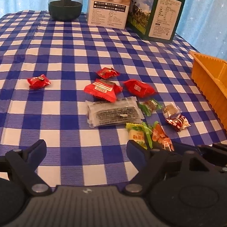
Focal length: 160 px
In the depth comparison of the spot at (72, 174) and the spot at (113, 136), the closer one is the spot at (72, 174).
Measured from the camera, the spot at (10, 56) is 29 centimetres away.
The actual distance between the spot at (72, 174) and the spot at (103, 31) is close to 44 centimetres.
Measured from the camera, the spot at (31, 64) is 29 centimetres away.
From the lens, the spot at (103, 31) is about 46 centimetres away.
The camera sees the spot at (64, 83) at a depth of 28 centimetres.
